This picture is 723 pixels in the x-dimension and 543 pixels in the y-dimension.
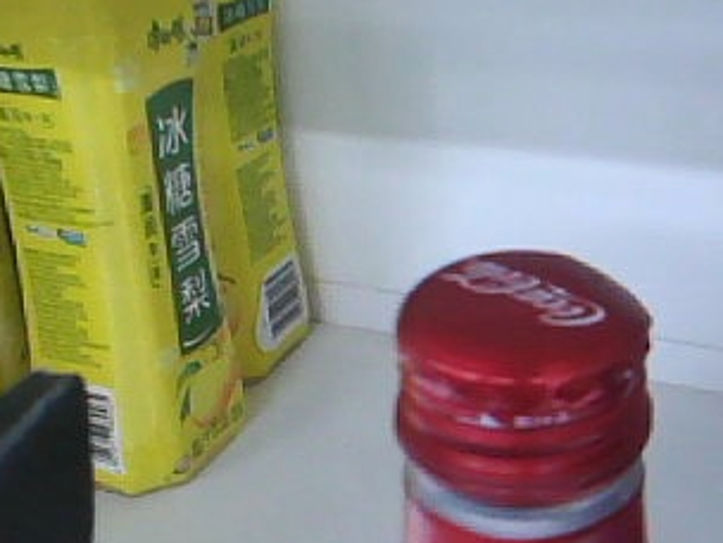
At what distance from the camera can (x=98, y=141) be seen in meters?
0.35

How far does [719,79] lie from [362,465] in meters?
0.18

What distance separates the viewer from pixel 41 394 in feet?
0.37

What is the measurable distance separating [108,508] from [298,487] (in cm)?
6.2

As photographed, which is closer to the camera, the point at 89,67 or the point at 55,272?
the point at 89,67

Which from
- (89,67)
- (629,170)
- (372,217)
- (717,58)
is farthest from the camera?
(372,217)

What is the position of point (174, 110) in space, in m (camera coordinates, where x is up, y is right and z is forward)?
(0.050, -0.058, 0.372)

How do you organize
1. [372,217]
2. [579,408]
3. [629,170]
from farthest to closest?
[372,217] > [629,170] > [579,408]

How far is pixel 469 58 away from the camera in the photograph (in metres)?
0.41

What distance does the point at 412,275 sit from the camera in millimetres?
470

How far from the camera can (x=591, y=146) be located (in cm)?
40.8

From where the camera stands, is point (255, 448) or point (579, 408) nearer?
point (579, 408)

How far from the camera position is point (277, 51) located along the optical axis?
0.45m

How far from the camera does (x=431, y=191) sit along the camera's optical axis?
1.469 ft

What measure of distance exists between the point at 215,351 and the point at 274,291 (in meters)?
0.05

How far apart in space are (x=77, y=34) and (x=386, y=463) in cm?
17.5

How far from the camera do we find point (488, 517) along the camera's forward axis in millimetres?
125

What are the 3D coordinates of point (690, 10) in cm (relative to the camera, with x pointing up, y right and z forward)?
(8.4, 10.7, 37.0)

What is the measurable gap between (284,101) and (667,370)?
7.01 inches

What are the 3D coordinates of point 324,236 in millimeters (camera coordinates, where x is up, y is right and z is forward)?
(14, -15, 480)

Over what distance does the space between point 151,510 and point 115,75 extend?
0.478ft

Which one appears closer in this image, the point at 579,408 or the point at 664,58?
the point at 579,408

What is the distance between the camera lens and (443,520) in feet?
0.42
